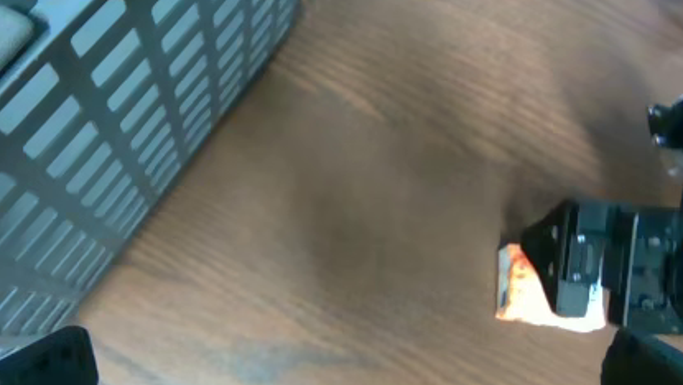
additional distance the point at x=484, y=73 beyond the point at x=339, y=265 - 7 cm.
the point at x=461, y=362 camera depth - 39 cm.
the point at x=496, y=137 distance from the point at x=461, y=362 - 19 cm.
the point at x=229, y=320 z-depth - 38 cm.
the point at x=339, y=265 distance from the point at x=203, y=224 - 11 cm.
